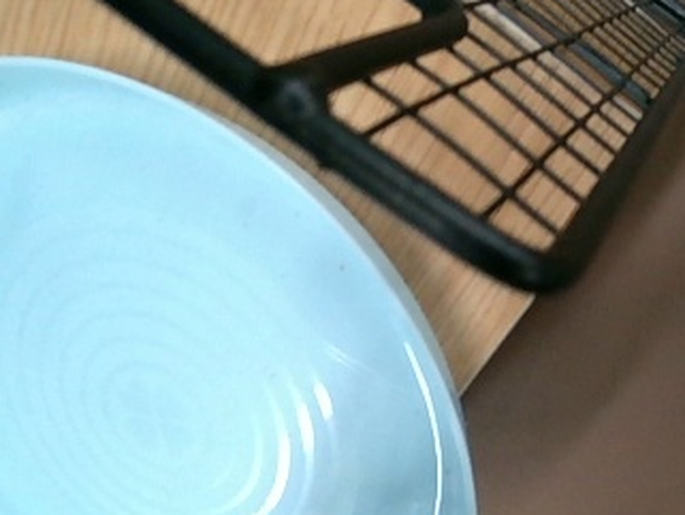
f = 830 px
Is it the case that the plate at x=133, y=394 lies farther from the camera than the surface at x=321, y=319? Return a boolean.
true
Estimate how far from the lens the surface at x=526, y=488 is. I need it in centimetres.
roughly 37.8 centimetres
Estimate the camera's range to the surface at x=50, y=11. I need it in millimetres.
roughly 197 millimetres
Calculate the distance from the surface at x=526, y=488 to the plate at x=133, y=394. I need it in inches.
roughly 9.0 inches
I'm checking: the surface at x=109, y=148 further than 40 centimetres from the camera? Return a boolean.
false
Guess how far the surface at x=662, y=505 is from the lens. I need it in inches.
roughly 13.7 inches
